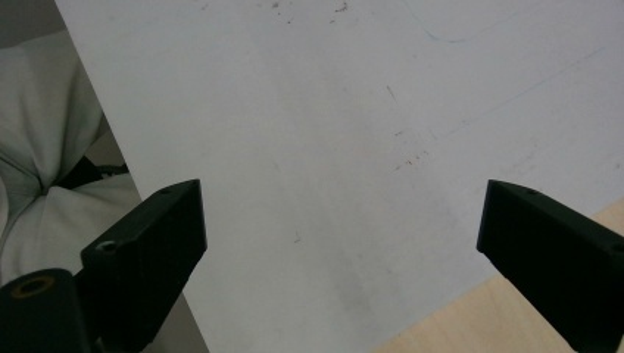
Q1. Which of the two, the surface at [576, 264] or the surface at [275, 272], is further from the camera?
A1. the surface at [275, 272]

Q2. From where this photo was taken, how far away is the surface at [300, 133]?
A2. 11.2 in

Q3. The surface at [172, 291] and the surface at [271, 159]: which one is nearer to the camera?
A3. the surface at [172, 291]

